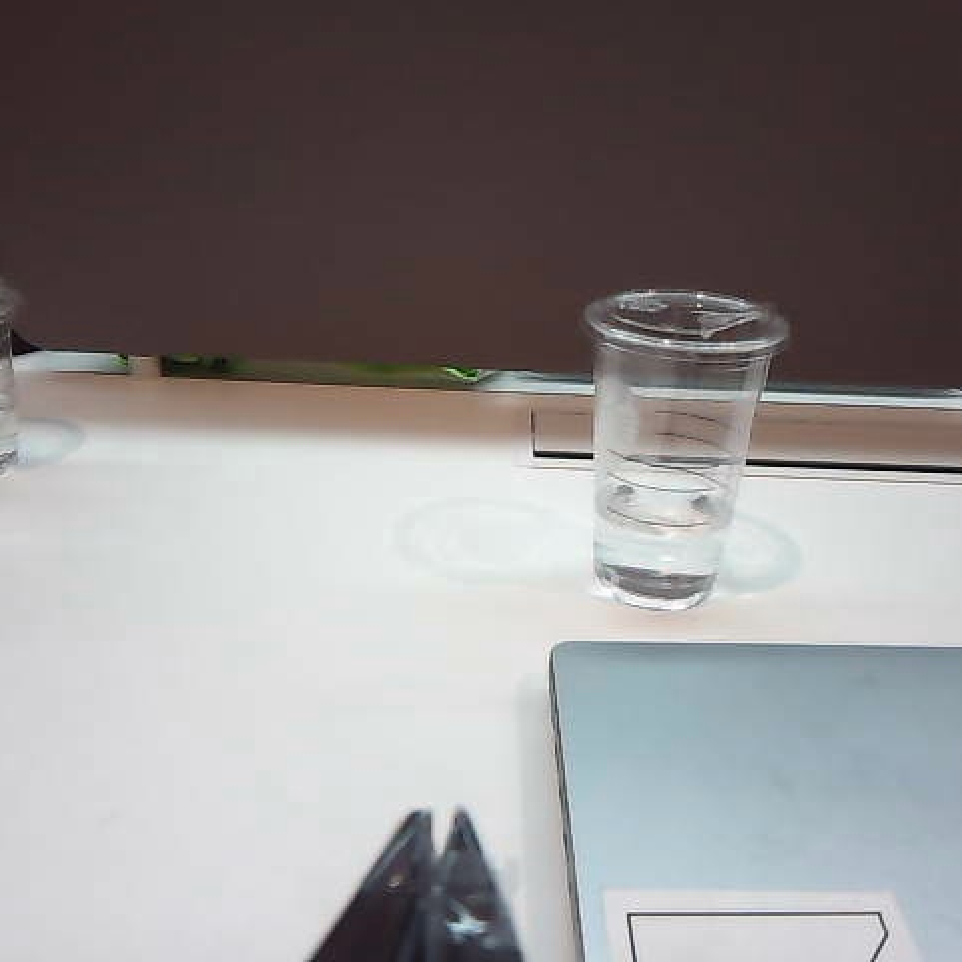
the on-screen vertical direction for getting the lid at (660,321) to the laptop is down
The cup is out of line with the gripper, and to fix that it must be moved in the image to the left.
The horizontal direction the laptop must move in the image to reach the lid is left.
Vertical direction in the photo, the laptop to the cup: up.
